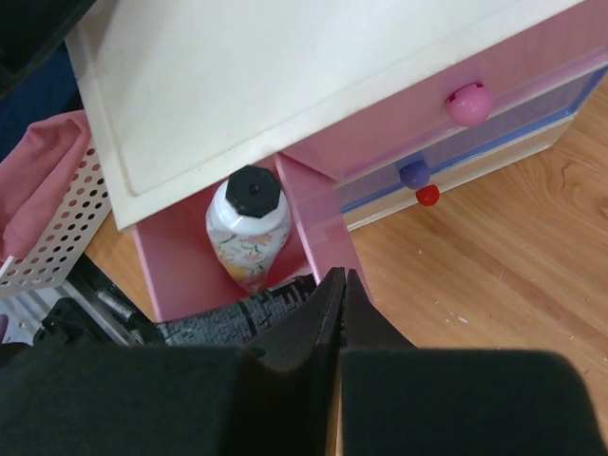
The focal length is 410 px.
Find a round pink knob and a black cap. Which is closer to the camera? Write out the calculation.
Round pink knob: pixel (470, 102), depth ≈ 16.8 cm
Black cap: pixel (255, 187), depth ≈ 13.8 cm
Comparison: 13.8 < 16.8
Answer: black cap
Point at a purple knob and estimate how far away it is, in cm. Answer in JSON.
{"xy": [414, 173], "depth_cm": 25.5}
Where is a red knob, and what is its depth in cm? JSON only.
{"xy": [431, 197], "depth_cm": 33.2}
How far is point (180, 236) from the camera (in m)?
0.186
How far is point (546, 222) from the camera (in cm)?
34.7
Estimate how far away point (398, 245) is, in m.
0.378
